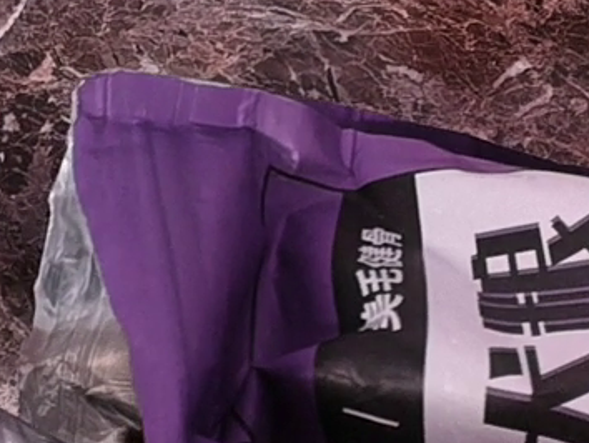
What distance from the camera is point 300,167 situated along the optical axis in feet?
0.415

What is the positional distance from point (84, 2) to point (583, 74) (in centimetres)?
23.6

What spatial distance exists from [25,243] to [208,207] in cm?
15.4

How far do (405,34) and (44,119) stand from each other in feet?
0.539

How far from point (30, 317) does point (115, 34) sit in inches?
5.19

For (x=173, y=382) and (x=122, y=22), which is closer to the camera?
(x=173, y=382)

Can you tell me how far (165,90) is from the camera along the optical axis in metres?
0.116

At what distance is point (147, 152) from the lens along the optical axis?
0.108 meters

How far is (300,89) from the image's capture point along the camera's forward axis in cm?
23.5

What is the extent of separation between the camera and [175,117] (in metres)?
0.115

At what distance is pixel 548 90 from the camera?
232mm

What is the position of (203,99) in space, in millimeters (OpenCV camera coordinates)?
(-19, -26, 119)

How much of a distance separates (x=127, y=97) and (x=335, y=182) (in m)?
0.049

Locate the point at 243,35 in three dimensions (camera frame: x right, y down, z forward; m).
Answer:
(-0.022, -0.081, 0.241)

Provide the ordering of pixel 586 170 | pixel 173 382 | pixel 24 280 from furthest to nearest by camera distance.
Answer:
pixel 24 280
pixel 586 170
pixel 173 382

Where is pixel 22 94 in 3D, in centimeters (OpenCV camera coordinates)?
(-12.5, -6.0, 24.0)

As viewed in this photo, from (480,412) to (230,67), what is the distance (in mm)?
182

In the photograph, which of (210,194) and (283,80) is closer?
(210,194)

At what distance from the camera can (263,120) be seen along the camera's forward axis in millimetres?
124

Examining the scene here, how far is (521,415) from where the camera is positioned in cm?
10.0

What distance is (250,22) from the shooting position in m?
0.242

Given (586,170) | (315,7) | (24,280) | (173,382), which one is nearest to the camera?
(173,382)
